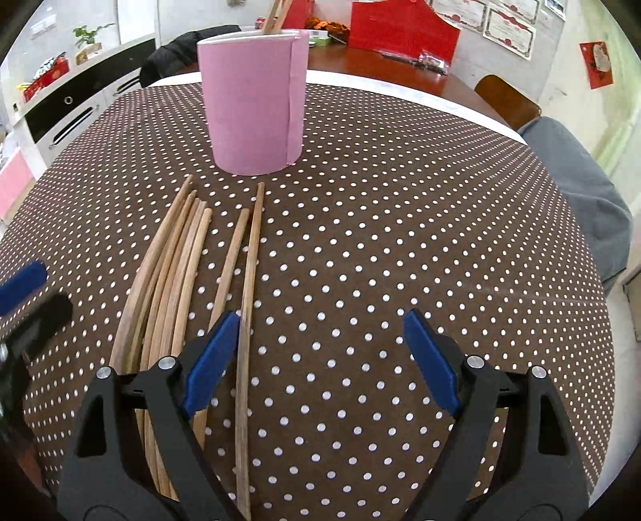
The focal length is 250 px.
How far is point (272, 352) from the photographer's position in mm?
112

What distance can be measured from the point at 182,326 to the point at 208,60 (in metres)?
0.16

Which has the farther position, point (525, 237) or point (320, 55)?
point (320, 55)

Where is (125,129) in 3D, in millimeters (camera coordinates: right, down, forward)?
(-279, -166, 236)

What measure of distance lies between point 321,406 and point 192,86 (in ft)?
1.59

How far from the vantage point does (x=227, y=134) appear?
0.16 m

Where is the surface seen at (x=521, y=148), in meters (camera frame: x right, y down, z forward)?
(0.356, -0.175, 0.308)

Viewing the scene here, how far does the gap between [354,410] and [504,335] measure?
0.11m

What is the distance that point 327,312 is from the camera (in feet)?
0.42

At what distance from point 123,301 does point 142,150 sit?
0.604 ft

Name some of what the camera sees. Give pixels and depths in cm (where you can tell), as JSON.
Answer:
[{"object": "grey chair", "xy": [577, 188]}, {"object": "tablecloth", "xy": [400, 240], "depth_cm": 16.0}]

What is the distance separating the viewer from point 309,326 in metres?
0.12

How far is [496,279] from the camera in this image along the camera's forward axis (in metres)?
0.15

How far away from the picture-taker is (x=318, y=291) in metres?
0.13

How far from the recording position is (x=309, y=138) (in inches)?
8.78

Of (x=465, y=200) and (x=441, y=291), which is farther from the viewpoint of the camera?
(x=465, y=200)

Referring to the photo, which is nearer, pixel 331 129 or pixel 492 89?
pixel 331 129

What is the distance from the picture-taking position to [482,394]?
0.175ft
